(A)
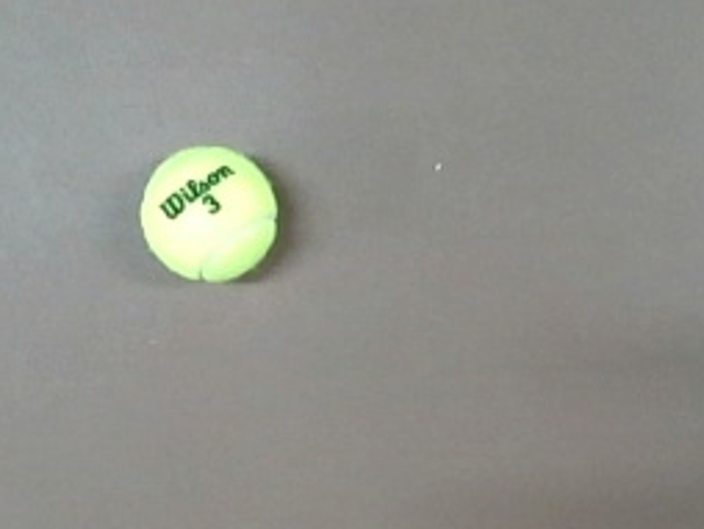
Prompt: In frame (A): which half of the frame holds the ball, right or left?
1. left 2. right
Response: 1

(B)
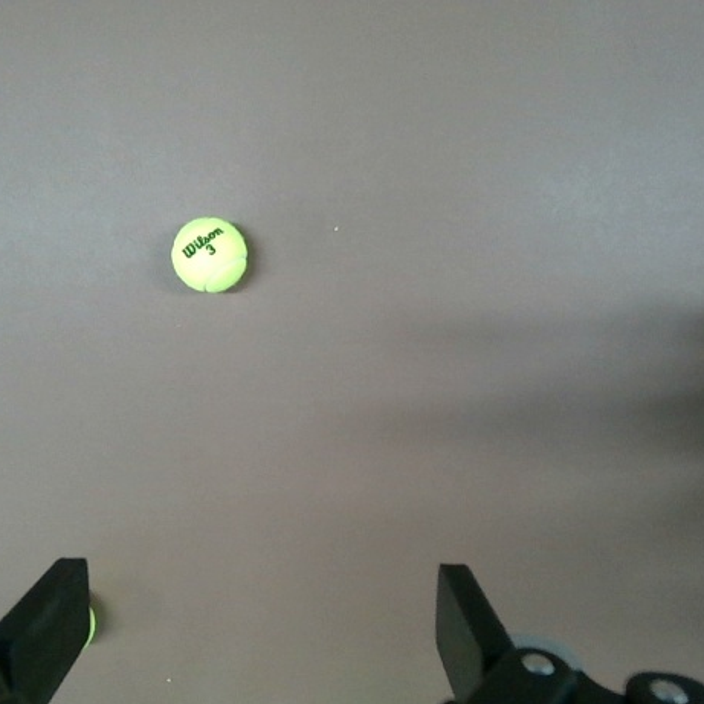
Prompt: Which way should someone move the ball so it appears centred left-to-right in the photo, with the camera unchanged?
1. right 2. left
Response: 1

